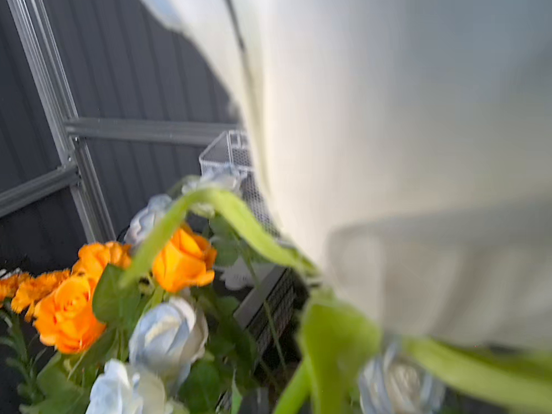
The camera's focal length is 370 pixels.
width across the outer rose at pixel column 68, row 326 = 5 cm
farther object (the outer rose at pixel column 68, row 326 | the green flower stem at pixel column 293, row 398) = the outer rose
point-to-point distance the outer rose at pixel column 68, row 326–the green flower stem at pixel column 293, row 398 = 31 cm
